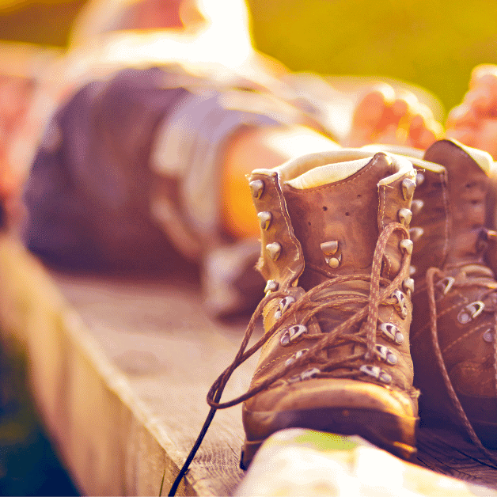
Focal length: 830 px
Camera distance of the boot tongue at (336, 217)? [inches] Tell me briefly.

Looks like 23.2 inches.

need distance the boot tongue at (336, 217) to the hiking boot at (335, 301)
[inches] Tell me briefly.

It comes to 2.4 inches.

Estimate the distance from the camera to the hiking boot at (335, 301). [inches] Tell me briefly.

Estimated at 22.8 inches.

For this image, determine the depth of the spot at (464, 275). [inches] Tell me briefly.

Depth: 25.3 inches.

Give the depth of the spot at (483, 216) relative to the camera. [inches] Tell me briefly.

26.0 inches.

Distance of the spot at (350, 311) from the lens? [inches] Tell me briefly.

The camera is 22.9 inches from the spot at (350, 311).

